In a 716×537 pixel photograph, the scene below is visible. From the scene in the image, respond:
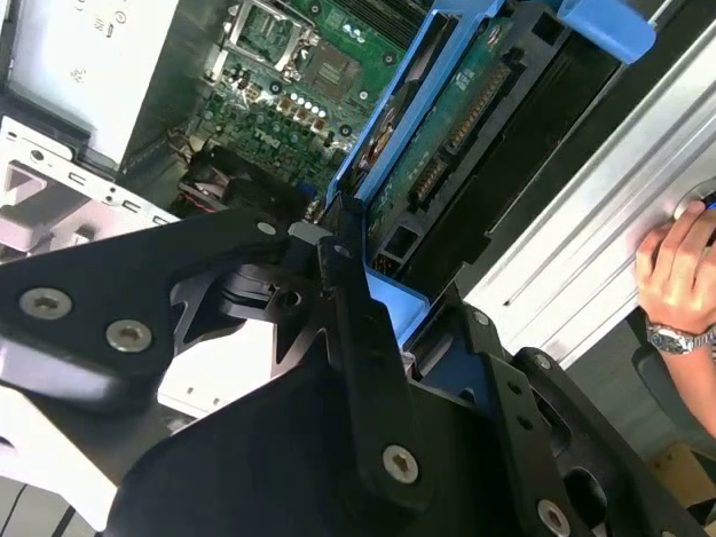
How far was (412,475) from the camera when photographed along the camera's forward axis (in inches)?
2.60

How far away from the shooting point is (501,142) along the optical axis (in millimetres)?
121

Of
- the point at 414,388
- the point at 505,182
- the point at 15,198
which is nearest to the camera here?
the point at 414,388

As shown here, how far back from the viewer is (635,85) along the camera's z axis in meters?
0.260

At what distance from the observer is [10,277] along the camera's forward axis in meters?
0.068

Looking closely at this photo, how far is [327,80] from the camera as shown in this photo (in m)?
0.410

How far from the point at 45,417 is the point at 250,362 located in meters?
0.571

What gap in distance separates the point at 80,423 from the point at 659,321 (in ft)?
2.020

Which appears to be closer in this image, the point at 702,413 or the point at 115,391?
the point at 115,391

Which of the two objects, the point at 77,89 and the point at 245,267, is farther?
the point at 77,89

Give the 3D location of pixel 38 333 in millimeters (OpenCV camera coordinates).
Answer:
(-45, 9, 63)

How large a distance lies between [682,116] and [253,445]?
527 millimetres

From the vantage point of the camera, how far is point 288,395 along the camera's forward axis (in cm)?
7.8

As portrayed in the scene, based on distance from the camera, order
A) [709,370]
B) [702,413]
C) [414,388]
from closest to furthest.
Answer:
[414,388], [709,370], [702,413]

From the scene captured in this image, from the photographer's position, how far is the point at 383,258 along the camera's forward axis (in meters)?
0.138

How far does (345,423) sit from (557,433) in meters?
0.064

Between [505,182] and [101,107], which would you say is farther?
[101,107]

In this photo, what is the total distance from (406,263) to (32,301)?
9.6 centimetres

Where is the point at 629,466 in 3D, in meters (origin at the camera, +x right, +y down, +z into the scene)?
(0.057, 0.042, 0.095)

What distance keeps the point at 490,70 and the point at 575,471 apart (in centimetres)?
9.9

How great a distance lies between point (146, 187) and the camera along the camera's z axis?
12.91 inches

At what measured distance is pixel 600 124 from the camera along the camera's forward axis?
0.272 meters

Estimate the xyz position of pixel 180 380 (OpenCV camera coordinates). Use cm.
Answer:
(-25.0, 15.8, 63.7)
